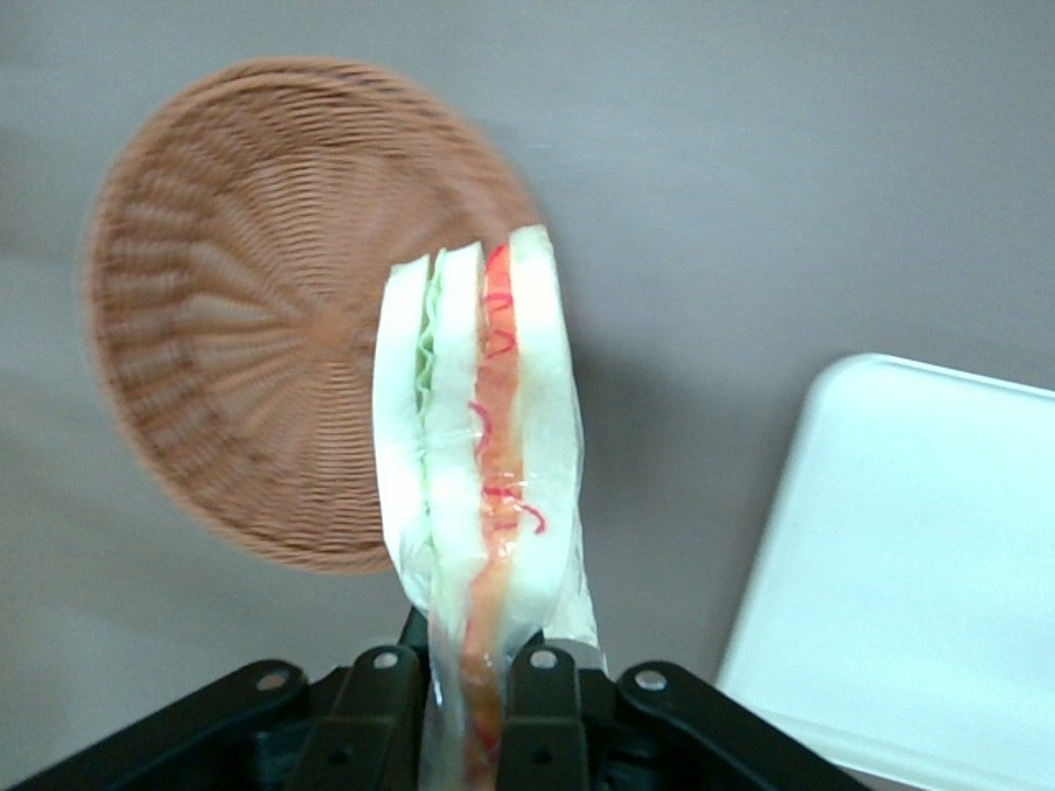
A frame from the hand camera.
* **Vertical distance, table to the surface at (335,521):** 3.1 cm
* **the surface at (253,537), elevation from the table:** 5.3 cm
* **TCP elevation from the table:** 24.8 cm
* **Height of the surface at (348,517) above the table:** 2.8 cm
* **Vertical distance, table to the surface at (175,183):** 3.7 cm
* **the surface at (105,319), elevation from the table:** 4.9 cm
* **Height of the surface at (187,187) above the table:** 3.1 cm
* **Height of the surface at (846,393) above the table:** 0.0 cm
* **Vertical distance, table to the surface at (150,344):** 3.0 cm
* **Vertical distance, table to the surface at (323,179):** 1.6 cm
